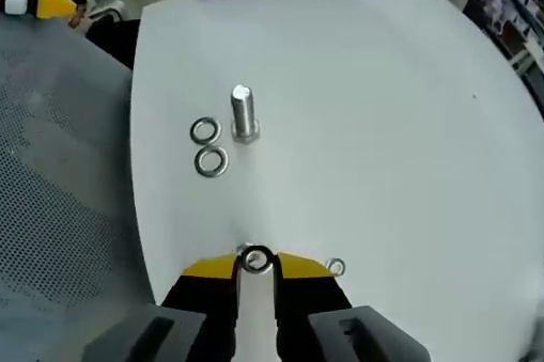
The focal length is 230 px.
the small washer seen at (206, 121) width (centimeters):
4
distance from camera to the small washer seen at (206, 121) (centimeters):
26
